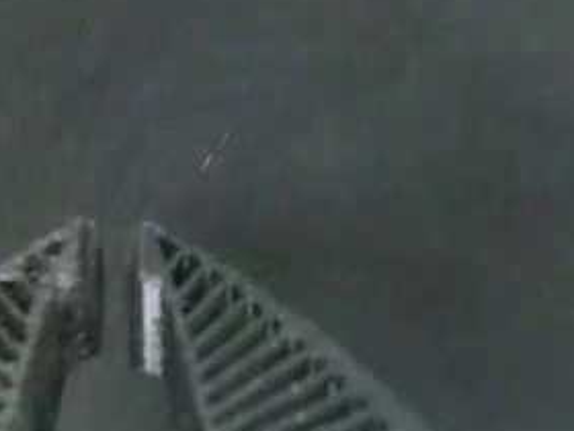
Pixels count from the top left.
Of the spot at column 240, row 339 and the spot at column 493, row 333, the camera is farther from the spot at column 493, row 333.
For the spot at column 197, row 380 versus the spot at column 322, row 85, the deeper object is the spot at column 322, row 85.
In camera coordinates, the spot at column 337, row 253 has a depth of 20 cm.
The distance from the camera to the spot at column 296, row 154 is 20 cm.
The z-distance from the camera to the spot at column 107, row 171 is 18 cm.
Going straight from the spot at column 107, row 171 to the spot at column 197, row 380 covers 9 cm.
